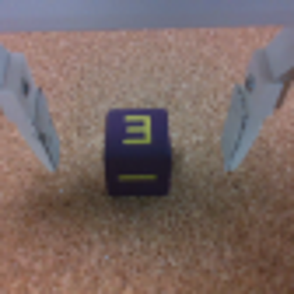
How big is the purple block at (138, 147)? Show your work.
Actual span ≈ 4.6 cm
Endpoints: (138, 110), (138, 194)
Apparent span = 194 − 110 = 84 px
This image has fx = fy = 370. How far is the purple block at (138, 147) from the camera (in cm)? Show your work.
Depth = focal length × actual span / apparent span = 370 × 4.6 / 84 = 20.3 cm
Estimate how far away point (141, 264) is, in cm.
17.8
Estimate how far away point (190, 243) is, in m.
0.186
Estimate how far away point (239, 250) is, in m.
0.183
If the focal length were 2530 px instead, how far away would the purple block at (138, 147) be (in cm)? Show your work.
Depth = focal length × actual span / apparent span = 2530 × 4.6 / 84 = 138.5 cm
